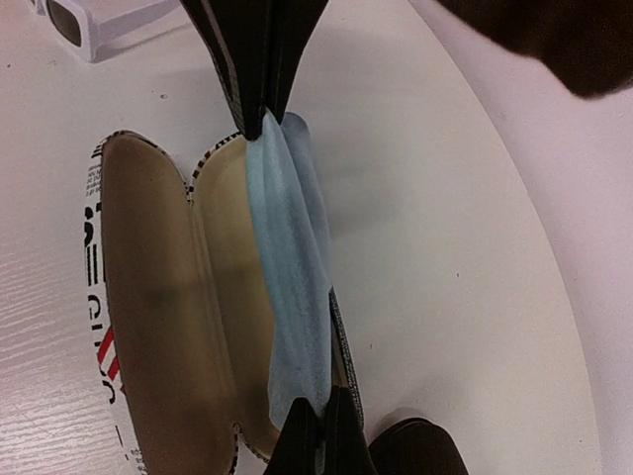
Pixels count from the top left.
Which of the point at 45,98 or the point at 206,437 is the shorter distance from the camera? point at 206,437
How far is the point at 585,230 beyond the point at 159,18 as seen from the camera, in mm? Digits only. 108
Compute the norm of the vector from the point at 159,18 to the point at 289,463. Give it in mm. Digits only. 284
